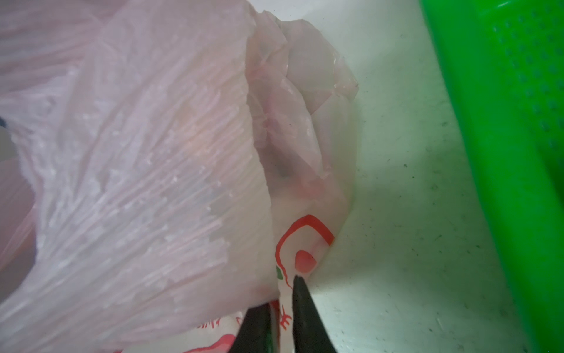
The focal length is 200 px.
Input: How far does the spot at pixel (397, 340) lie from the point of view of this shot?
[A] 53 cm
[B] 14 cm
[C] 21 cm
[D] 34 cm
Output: B
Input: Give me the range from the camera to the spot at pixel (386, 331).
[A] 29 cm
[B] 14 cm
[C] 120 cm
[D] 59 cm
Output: B
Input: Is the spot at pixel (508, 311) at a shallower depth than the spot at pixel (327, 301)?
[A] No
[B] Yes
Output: B
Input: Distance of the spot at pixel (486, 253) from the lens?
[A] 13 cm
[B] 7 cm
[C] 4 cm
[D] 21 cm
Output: A
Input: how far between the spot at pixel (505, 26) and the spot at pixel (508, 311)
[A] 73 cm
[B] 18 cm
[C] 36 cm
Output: B
